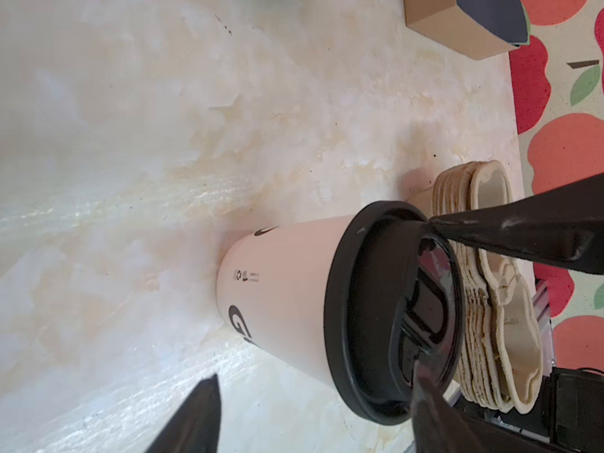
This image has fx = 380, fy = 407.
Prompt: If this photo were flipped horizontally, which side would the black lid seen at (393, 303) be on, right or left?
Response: left

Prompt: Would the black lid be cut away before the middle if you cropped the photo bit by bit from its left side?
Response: no

